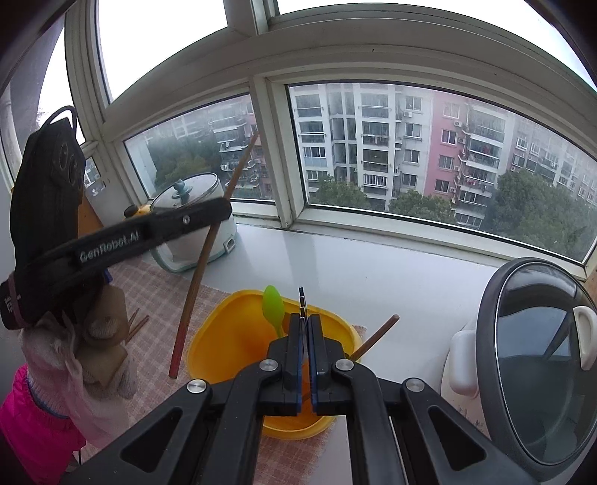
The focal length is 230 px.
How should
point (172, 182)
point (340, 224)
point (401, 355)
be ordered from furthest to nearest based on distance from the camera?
point (172, 182) → point (340, 224) → point (401, 355)

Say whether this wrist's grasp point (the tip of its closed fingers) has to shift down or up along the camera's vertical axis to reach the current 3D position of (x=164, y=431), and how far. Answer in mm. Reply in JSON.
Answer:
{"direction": "down", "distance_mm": 17}

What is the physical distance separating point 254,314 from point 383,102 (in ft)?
1.268

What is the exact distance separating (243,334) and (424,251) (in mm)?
373

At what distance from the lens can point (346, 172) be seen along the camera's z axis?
17.36 inches

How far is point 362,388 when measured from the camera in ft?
0.212

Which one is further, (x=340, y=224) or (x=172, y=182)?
(x=172, y=182)

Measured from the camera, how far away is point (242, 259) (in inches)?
18.66

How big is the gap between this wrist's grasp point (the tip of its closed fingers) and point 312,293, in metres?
0.261

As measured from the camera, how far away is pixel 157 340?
1.150 feet

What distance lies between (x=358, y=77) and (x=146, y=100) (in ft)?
1.652

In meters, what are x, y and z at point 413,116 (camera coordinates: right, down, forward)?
(0.195, -0.247, 0.304)

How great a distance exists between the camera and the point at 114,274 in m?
0.511

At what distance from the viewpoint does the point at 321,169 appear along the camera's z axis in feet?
1.507

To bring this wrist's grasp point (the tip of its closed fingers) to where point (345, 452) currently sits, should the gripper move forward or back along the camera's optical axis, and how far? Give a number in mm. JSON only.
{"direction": "forward", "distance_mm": 74}

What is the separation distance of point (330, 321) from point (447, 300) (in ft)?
0.856

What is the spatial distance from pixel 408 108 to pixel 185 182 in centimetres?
49.1

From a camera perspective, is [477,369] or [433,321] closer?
[477,369]

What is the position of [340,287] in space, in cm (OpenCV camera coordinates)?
(6.9, 4.7, 39.0)

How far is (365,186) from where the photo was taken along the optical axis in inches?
17.65

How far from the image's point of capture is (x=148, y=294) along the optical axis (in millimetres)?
436

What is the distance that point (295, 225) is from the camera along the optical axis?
52.9cm

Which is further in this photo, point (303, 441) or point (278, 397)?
point (303, 441)

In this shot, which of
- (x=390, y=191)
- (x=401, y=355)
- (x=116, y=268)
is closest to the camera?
(x=401, y=355)

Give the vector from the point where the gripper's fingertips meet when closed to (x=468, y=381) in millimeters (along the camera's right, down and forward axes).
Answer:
(143, 68, 8)

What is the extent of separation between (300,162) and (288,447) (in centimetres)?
50.4

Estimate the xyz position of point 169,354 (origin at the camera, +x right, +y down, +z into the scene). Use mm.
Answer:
(-227, 165, 329)
